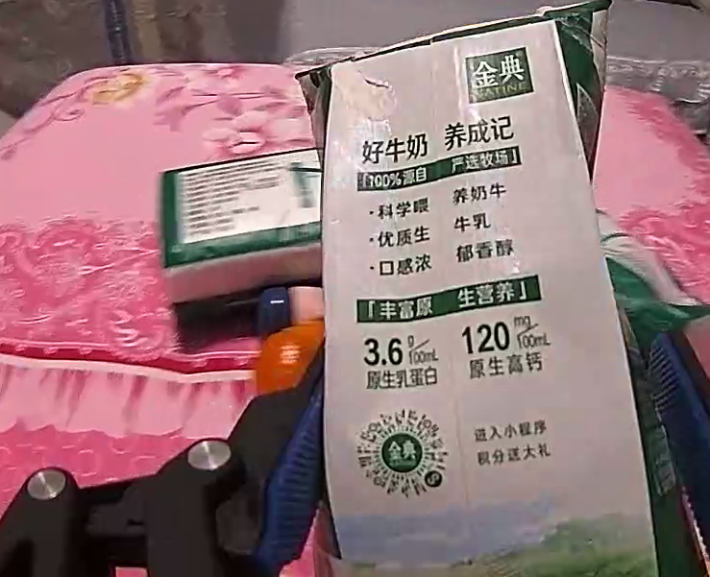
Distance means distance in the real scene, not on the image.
Operator: Can you estimate how far point (412, 349) is from point (63, 135)?
Robot: Straight line: 52.8 cm.
Operator: Figure out the depth difference between point (13, 94) and the closer point (366, 478)
Robot: Estimated 124.3 cm.
Operator: Distance of point (337, 204) from the lens?
Robot: Roughly 11.9 cm from the viewpoint.
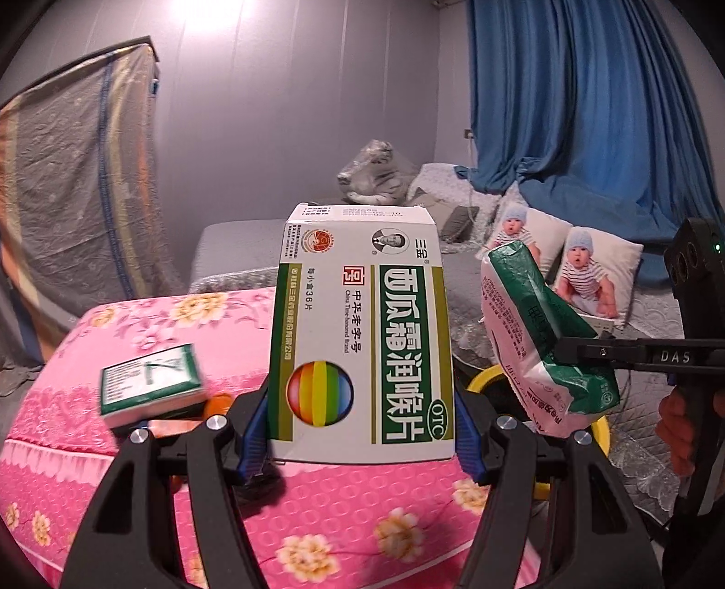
Operator: Can you estimate how far point (387, 185) is from point (474, 273)?
Robot: Straight line: 111.4 cm.
Operator: Figure out the depth difference between point (200, 127) and the closer point (226, 354)
Robot: Estimated 96.5 cm.
Operator: Distance of point (474, 273) from the lens?
Robot: Roughly 115.9 cm from the viewpoint.
